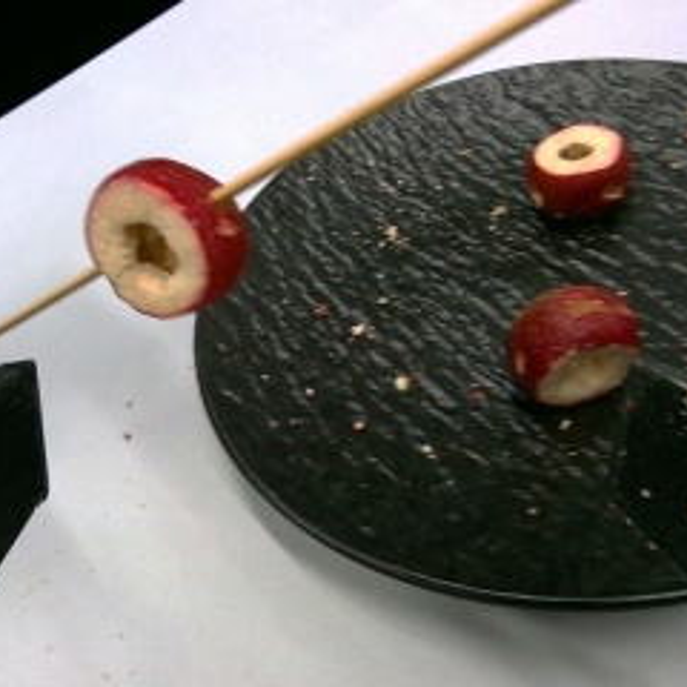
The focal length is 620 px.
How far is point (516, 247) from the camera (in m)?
0.206
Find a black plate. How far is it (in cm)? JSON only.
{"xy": [450, 490], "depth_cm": 15.4}
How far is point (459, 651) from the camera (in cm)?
14.6
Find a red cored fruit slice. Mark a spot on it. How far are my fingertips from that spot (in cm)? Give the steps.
Where the fingertips would meet: at (320, 379), depth: about 11.2 cm
Red cored fruit slice: at (573, 336), depth: about 14.9 cm
Forward = object depth - fingertip depth = 14.9 - 11.2 = 3.7 cm
Right of the fingertips: about 6.4 cm
Down from the fingertips: about -0.8 cm
Total distance = sqrt(forward^2 + right^2 + down^2) = sqrt(3.7^2 + 6.4^2 + (-0.8)^2) = 7.4 cm
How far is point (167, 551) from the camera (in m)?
0.188
